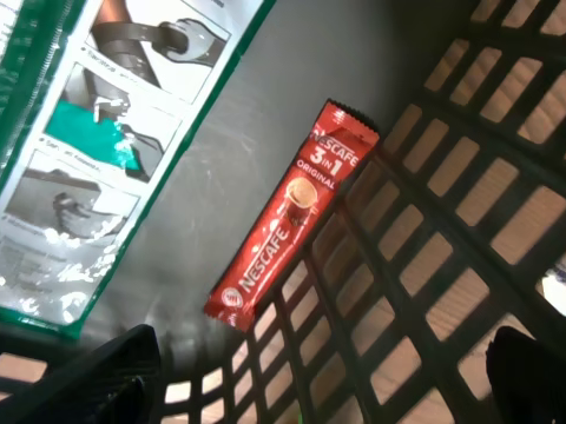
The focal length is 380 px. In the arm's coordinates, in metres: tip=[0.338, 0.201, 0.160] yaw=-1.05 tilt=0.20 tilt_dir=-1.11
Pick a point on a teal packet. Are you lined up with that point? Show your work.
Teal packet: pixel (85, 81)
Spot straight below the gripper: (269, 162)
Error right in the image ≈ -0.081 m
Error up in the image ≈ 0.048 m
Image right, in the arm's axes = (cos(yaw), sin(yaw)) = (cos(-1.05), sin(-1.05)) = (0.498, -0.867)
Image up, in the arm's axes = (-sin(yaw), cos(yaw)) = (0.867, 0.498)
Move = error right × image right + error up × image up = -0.081 × (0.498, -0.867) + 0.048 × (0.867, 0.498) = (0.001, 0.094) m
New position = tip + move = (0.338, 0.201) + (0.001, 0.094) = (0.339, 0.295) m
Distance to move = √(0.001² + 0.094²) = 0.094 m
Lined up (within 0.02 m)? 0.094 ≥ 0.02, so no
